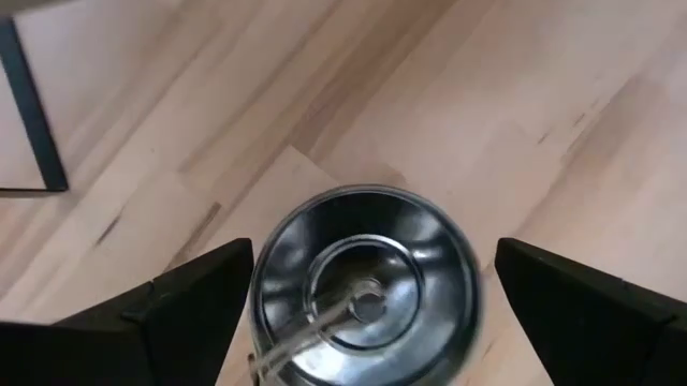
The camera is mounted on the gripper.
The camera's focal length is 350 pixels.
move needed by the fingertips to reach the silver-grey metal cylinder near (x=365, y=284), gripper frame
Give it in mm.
4 mm left; 10 mm down; 1 mm back
